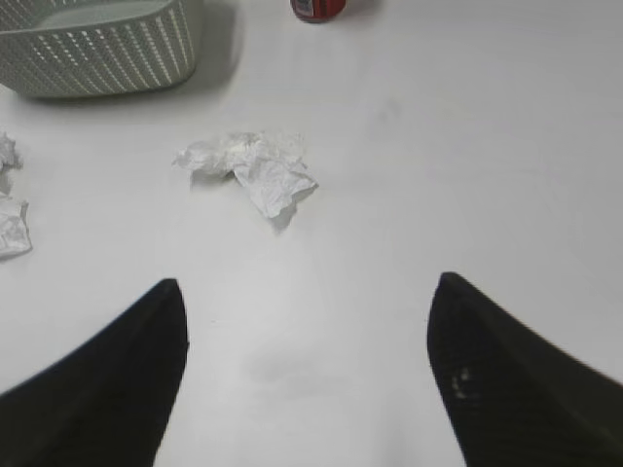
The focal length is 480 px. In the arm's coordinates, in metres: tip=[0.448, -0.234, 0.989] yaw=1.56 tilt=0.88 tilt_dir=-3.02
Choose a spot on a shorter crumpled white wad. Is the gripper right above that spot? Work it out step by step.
Shorter crumpled white wad: at (251, 171)
Going straight down, the gripper lands at: (354, 392)
Gap right in the picture ≈ -0.071 m
Gap up in the picture ≈ 0.162 m
Picture right, in the arm's axes = (cos(yaw), sin(yaw)) = (cos(1.56), sin(1.56)) = (0.011, 1.000)
Picture up, in the arm's axes = (-sin(yaw), cos(yaw)) = (-1.000, 0.011)
Move = gap right × picture right + gap up × picture up = -0.071 × (0.011, 1.000) + 0.162 × (-1.000, 0.011) = (-0.163, -0.069) m
Goal = tip + move = (0.448, -0.234) + (-0.163, -0.069) = (0.285, -0.303) m
Distance to move = √((-0.163)² + (-0.069)²) = 0.177 m
Lined up (within 0.02 m)? 0.177 ≥ 0.02, so no
